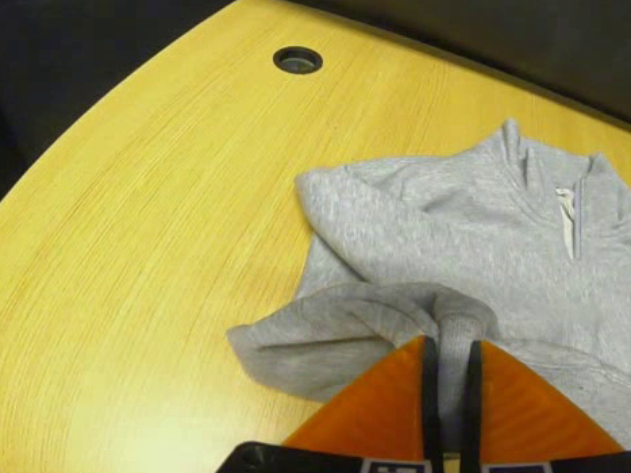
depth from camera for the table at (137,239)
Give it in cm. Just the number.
29.1

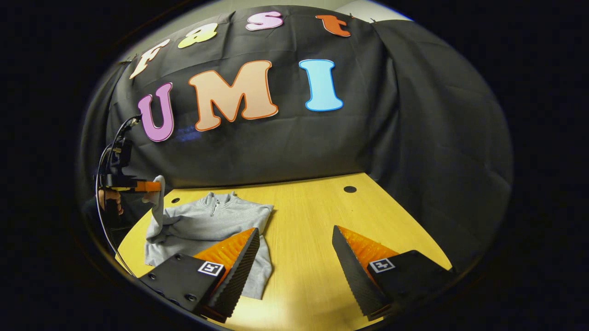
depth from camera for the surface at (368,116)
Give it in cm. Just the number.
62.5

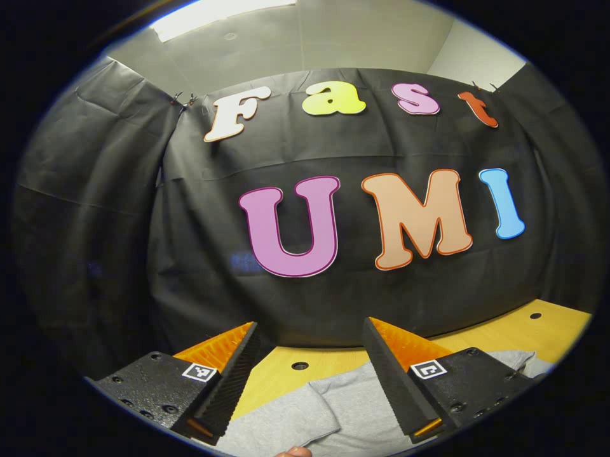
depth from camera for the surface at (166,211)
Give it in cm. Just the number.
66.9

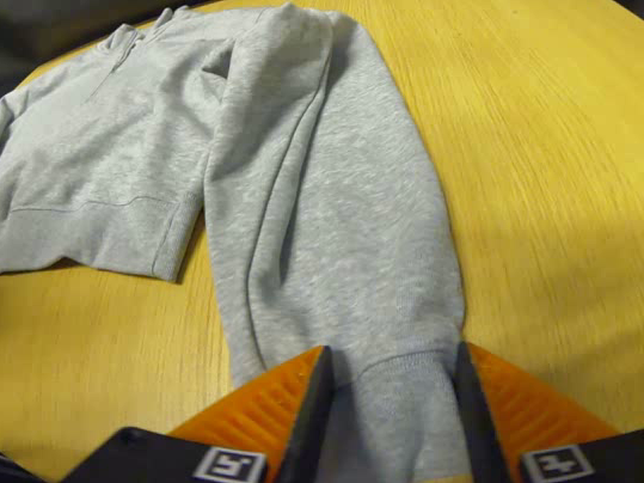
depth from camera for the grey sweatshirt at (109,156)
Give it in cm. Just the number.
28.6

